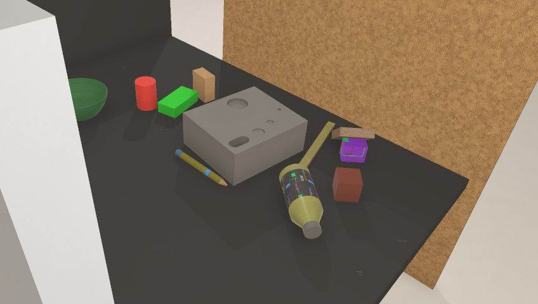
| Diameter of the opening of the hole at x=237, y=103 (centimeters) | 4.4 |
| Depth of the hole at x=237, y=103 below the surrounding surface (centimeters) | 0.7 |
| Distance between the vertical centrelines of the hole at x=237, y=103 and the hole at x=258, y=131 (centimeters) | 10.7 |
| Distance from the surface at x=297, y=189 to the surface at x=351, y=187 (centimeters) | 11.0 |
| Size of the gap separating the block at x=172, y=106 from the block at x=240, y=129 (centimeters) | 8.9 |
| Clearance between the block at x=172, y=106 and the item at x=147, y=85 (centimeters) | 1.4 |
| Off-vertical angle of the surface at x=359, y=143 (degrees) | 90 |
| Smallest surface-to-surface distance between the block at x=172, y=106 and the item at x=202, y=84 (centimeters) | 0.7 |
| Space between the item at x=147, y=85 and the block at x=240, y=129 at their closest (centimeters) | 14.6 |
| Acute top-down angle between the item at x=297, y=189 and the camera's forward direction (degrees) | 14 |
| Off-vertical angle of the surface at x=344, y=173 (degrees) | 90 |
